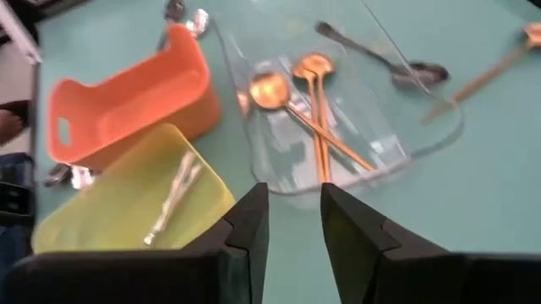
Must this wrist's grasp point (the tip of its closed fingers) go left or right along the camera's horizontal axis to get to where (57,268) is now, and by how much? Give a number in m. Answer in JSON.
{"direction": "left", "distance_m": 0.038}

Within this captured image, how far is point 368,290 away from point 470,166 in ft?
0.927

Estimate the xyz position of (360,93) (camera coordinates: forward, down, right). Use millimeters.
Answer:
(346, -72, 115)

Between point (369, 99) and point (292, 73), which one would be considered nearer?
point (369, 99)

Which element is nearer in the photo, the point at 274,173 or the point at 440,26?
the point at 274,173

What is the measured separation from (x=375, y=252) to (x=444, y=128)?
0.299 meters

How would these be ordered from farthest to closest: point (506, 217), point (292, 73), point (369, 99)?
1. point (292, 73)
2. point (369, 99)
3. point (506, 217)

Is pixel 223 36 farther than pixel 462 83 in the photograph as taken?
Yes

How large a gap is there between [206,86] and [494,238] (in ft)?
1.035

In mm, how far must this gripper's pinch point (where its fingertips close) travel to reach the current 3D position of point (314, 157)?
217

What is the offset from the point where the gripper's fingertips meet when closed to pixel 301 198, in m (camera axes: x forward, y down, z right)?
(0.196, 0.035, 0.025)

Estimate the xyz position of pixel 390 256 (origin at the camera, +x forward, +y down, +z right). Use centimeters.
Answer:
(5.8, 2.2, 2.6)

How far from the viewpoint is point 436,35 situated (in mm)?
360

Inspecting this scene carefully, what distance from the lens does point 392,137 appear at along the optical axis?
313mm

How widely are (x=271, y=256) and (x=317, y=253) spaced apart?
1.85 inches

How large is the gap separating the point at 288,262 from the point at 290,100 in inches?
7.82

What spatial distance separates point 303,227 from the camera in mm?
291

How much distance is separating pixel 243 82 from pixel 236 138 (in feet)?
0.298

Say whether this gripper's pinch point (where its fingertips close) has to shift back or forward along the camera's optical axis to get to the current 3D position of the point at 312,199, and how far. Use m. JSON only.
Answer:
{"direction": "forward", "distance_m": 0.193}

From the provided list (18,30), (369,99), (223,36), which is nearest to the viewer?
(369,99)

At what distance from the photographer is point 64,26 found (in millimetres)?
555

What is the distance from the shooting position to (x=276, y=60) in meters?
0.398

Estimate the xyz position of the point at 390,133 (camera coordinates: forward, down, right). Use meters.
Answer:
(0.315, -0.019, 0.140)

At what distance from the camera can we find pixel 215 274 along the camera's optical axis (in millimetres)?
36

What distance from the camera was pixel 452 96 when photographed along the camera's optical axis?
318 millimetres

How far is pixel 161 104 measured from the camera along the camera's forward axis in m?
0.405

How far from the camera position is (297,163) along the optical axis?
1.062 feet
